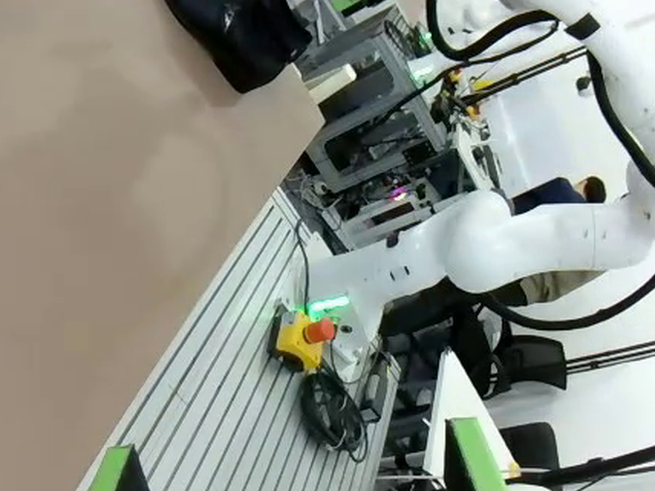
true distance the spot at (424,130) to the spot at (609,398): 1.63 meters.
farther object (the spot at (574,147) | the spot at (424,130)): The spot at (574,147).
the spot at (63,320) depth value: 0.45 meters.
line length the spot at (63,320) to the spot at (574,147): 3.09 meters.
